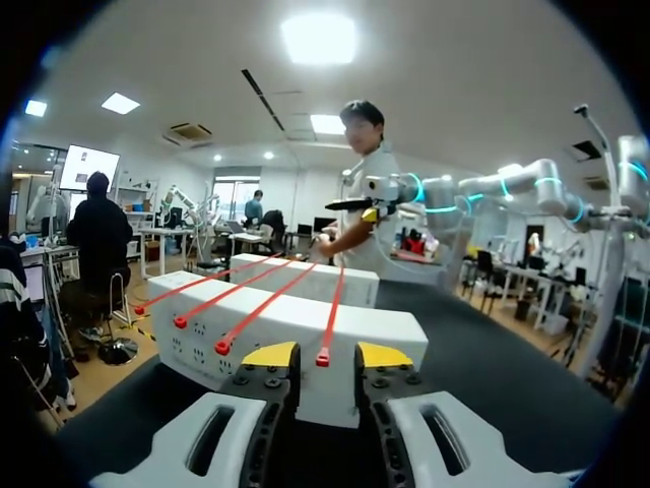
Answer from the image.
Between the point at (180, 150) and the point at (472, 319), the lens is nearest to the point at (472, 319).
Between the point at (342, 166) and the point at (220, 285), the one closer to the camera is the point at (220, 285).
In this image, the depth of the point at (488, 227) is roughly 4.52 m.
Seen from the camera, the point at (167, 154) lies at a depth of 3.58 m.
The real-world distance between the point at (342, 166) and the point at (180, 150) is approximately 3.94 m.
